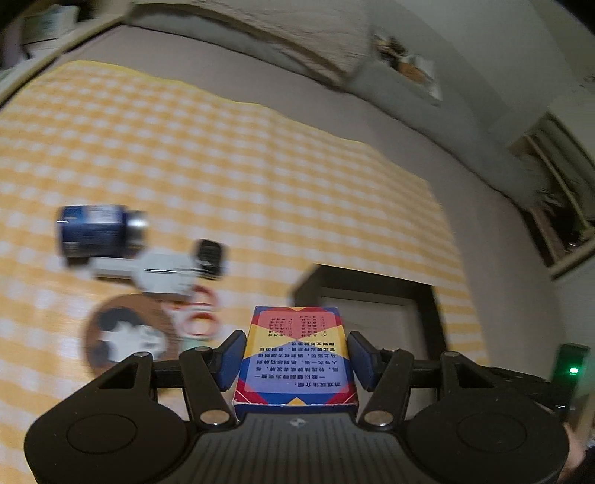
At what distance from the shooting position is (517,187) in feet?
3.516

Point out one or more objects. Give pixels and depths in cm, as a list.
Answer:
- colourful card box (297, 353): 12.0 cm
- black box (431, 298): 36.3 cm
- white plug adapter (156, 272): 24.8 cm
- panda coaster (126, 334): 21.0 cm
- blue bottle (96, 230): 20.5 cm

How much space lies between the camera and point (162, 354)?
0.217 m

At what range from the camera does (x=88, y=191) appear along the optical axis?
0.255 meters

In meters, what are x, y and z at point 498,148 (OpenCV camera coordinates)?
(1.017, -0.614, 1.015)

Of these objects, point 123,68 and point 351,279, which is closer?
point 351,279

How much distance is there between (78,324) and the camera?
19.5 centimetres

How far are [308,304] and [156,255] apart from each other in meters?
0.166

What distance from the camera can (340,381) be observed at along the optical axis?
0.350 feet

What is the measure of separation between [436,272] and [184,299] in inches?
18.54

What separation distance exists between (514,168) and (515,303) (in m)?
0.876

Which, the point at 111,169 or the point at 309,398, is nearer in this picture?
the point at 309,398

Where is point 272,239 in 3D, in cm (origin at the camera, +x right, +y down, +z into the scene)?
(-3.1, -4.2, 36.7)

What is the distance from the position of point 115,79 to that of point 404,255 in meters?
0.645

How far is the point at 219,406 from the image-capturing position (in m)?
0.066

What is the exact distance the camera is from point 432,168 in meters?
0.796

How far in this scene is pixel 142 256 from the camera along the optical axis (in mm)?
247

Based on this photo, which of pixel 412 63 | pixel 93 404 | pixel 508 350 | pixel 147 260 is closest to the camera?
pixel 93 404
